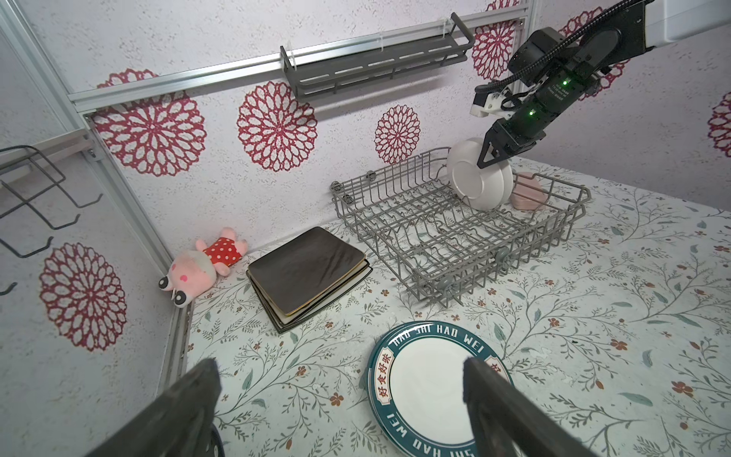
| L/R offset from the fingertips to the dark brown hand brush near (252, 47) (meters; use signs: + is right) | Not in frame. |
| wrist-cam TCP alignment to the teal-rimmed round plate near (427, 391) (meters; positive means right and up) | [+0.121, -0.266] |
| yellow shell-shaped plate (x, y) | Not in this picture. |
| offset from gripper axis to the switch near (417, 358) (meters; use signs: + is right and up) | Not in view. |
